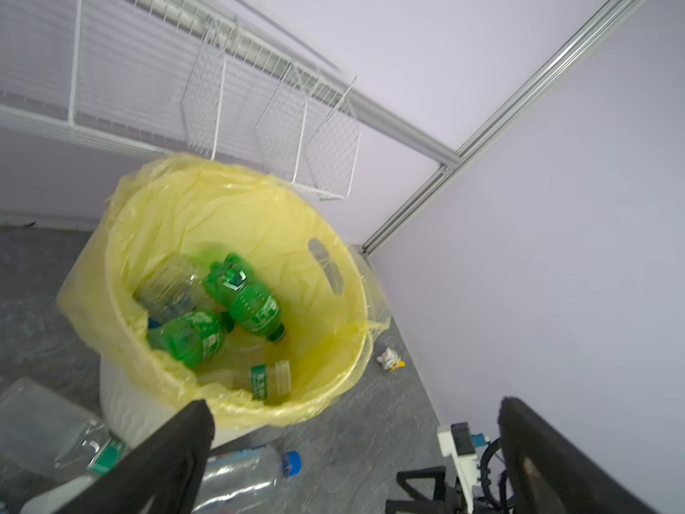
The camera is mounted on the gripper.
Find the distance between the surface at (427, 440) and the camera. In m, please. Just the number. 0.697
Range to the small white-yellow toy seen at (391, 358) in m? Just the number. 0.718
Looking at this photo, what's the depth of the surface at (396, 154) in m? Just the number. 0.689
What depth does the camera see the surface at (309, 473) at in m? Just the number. 0.502
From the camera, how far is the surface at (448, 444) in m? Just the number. 0.401
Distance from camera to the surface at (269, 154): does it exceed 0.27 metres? Yes.
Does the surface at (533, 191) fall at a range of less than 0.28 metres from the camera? No.
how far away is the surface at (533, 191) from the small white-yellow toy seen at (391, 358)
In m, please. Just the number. 0.495
